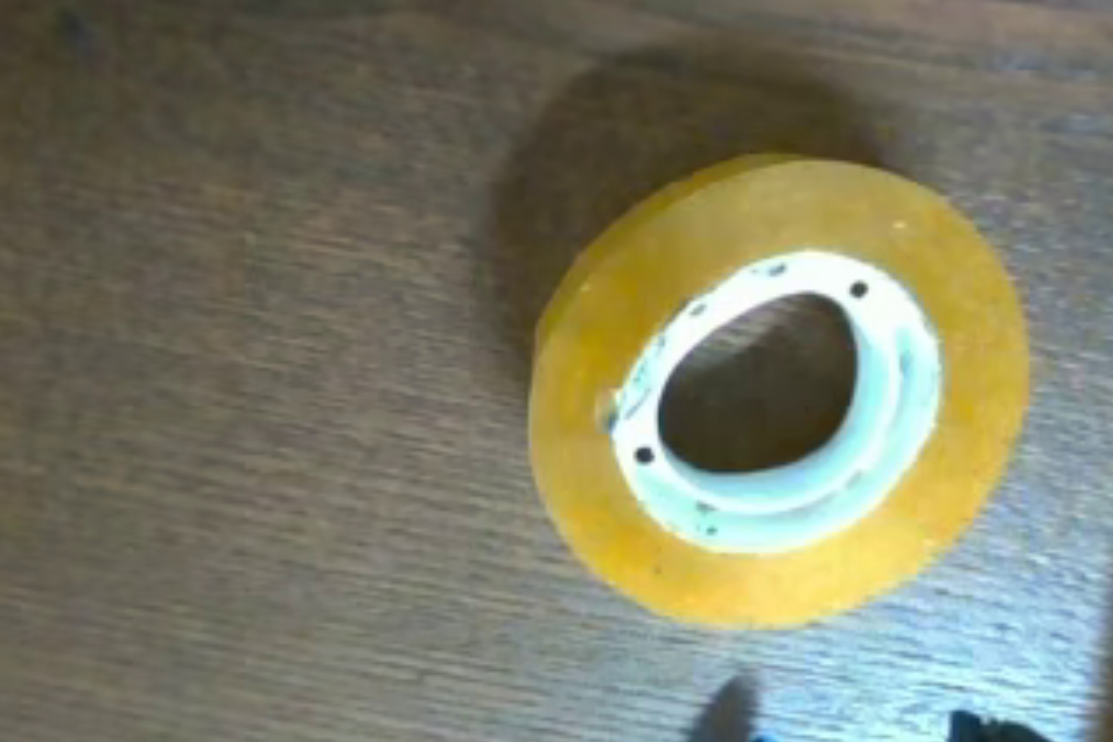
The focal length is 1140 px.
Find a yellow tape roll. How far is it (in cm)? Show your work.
Location: (736, 551)
Edge pixels: (533, 390), (1027, 390)
Size in pixels = 1027 - 533 = 494 px
Real size ≈ 5.7 cm
Depth = focal length * real size / size in pixels = 1140 * 5.7 / 494 = 13.2 cm
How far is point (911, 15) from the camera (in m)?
0.138
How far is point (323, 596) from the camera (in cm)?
16.0
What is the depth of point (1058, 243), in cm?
14.3
